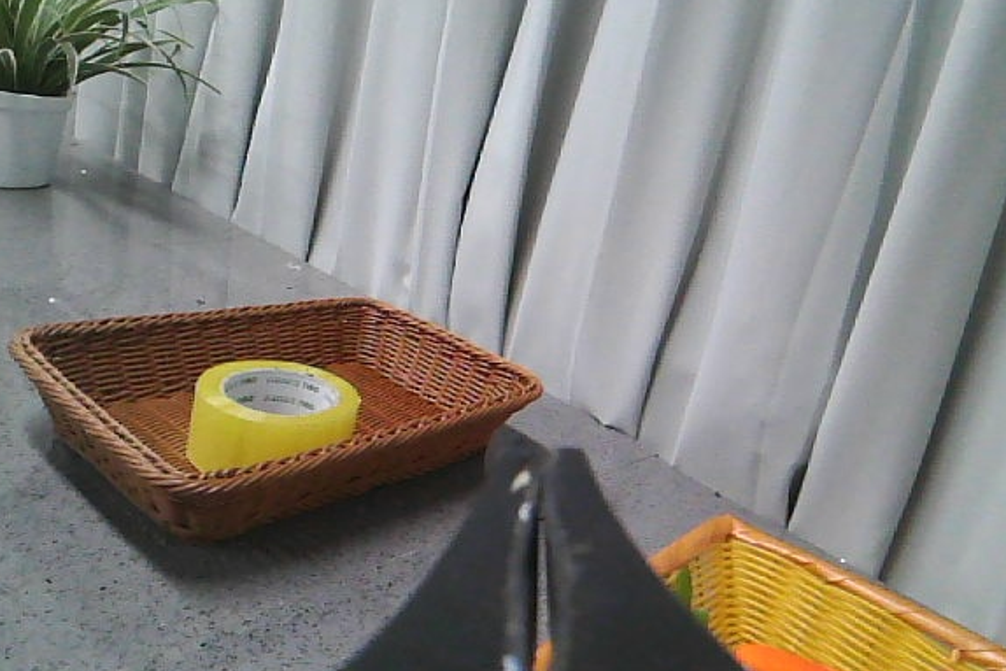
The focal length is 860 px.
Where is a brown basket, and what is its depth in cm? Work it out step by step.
Location: (114, 381)
Edges: (63, 437), (539, 395)
Apparent size = √((539 - 63)² + (437 - 395)²) = 478 px
Actual size ≈ 33.4 cm
Distance = focal length · actual size / apparent size = 860 · 33.4 / 478 = 60.1 cm
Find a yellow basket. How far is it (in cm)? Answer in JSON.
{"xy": [765, 591], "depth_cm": 54.1}
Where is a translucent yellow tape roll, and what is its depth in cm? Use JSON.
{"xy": [246, 395], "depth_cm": 61.9}
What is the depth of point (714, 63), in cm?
74.1
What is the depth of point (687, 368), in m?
0.792
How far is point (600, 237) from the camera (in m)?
0.809
